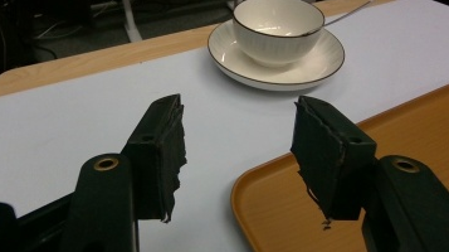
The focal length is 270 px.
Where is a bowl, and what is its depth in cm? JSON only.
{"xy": [277, 22], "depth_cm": 39.1}
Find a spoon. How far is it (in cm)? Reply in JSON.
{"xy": [346, 15], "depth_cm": 50.6}
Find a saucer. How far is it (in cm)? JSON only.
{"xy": [299, 71], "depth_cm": 36.8}
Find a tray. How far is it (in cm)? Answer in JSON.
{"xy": [428, 130], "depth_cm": 29.5}
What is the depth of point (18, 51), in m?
1.295
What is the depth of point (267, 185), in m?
0.245
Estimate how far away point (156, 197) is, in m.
0.078
